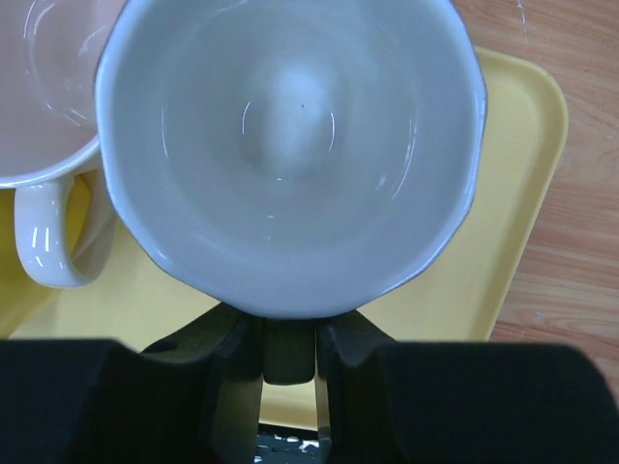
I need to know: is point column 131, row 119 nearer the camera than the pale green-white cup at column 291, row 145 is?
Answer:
Yep.
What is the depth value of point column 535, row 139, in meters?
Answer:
0.194 m.
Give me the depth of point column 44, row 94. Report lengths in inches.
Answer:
6.3 in.
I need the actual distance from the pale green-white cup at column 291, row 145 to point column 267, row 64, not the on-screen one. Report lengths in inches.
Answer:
1.0 in.
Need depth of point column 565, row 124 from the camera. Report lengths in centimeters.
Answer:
18.5 cm.
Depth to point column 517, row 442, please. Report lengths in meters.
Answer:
0.029 m.
